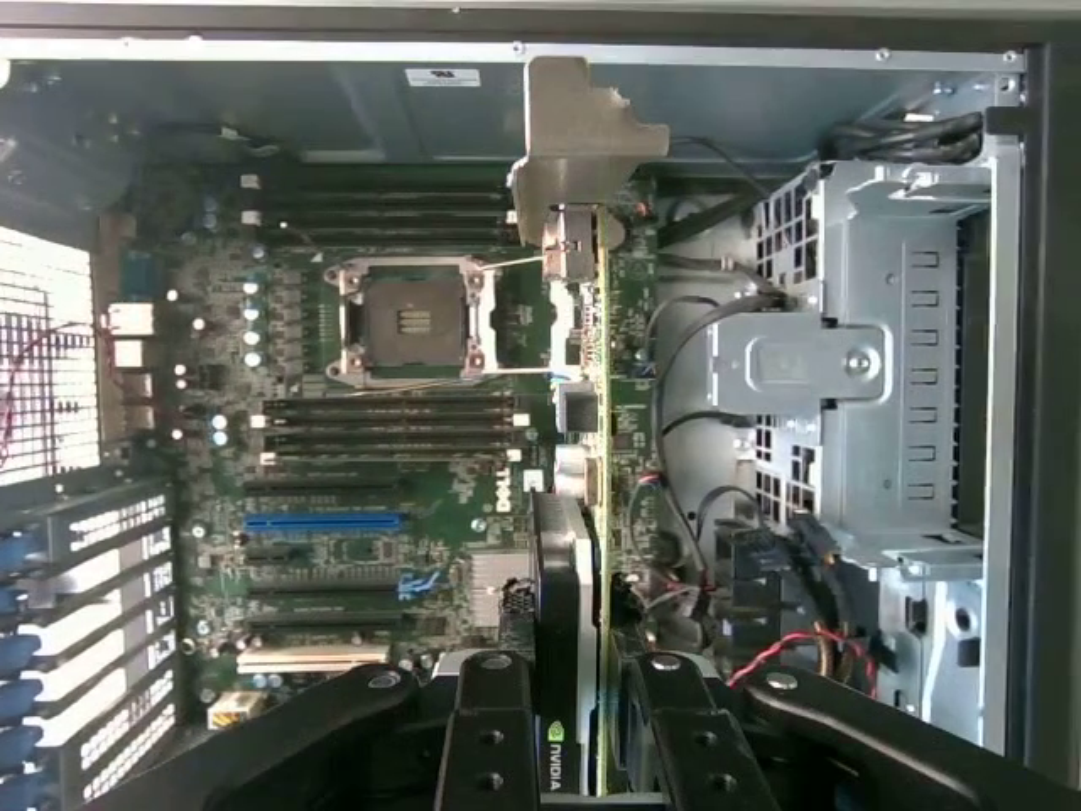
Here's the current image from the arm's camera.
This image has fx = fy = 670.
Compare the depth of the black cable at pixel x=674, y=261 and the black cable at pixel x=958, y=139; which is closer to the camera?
The black cable at pixel x=958, y=139.
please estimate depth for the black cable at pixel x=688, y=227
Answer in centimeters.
Roughly 40.7 centimetres.
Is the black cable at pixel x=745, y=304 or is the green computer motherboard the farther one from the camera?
The green computer motherboard.
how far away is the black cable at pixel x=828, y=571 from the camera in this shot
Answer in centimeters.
Roughly 31.8 centimetres.
